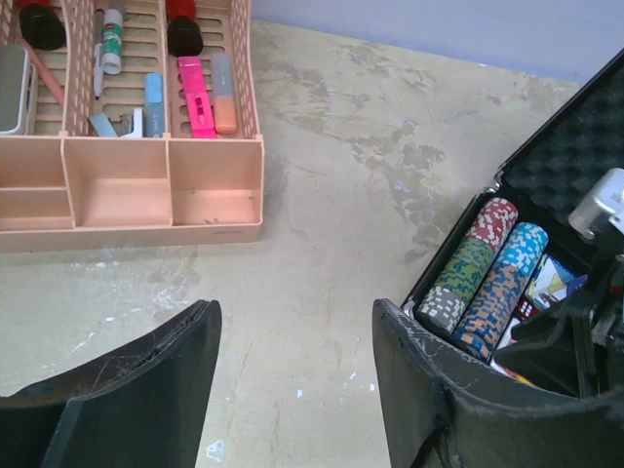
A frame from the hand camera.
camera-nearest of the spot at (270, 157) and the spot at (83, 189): the spot at (83, 189)
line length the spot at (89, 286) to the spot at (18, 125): 6 inches
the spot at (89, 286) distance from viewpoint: 15 inches
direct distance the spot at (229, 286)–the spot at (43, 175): 7 inches
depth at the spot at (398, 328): 4 inches
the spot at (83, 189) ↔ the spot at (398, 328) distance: 14 inches
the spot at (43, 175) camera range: 14 inches
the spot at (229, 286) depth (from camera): 16 inches
